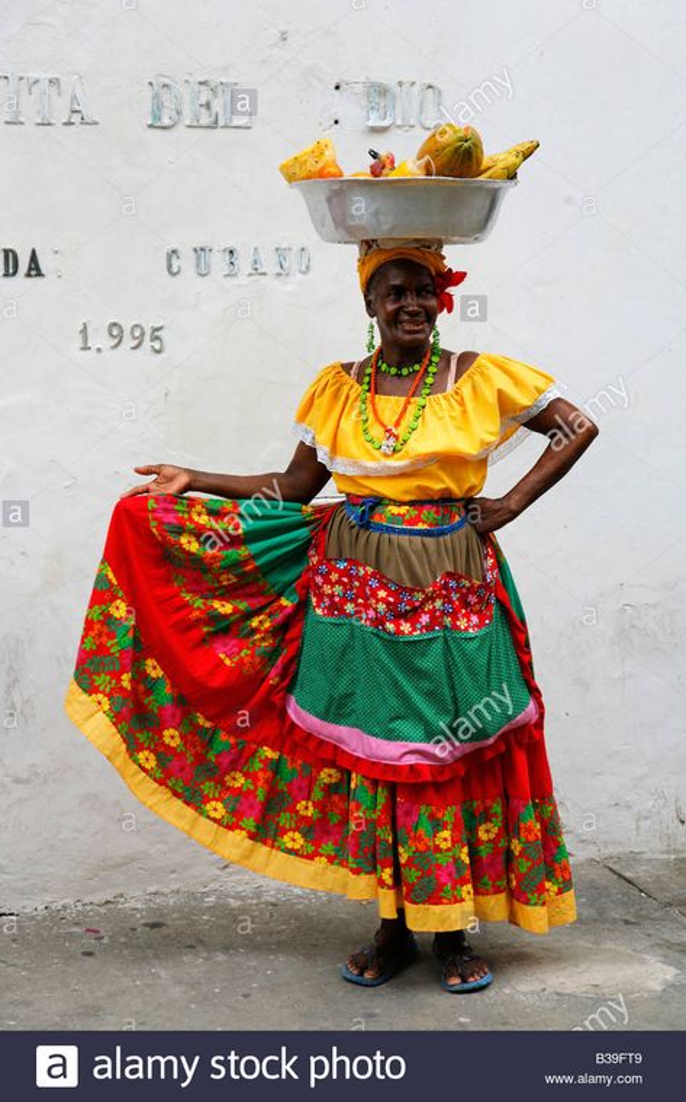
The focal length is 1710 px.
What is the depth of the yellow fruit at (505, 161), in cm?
440.6
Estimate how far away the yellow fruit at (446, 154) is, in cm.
427.0
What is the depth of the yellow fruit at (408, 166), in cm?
429.7
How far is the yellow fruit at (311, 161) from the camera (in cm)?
441.0
